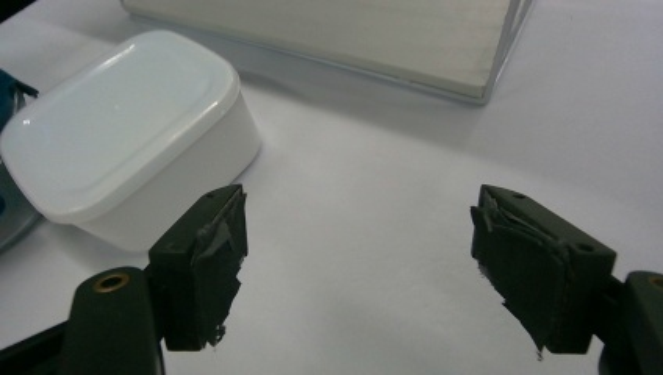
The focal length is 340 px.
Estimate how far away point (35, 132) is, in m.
0.20
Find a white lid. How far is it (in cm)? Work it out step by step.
Position in the image: (91, 141)
Edges: (23, 192), (210, 52)
Apparent size = sqrt((210 - 23)^2 + (192 - 52)^2) = 234 px
Physical size ≈ 12.3 cm
Distance from the camera = focal length * physical size / apparent size = 340 * 12.3 / 234 = 17.9 cm
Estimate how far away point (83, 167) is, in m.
0.17
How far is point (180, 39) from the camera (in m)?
0.22
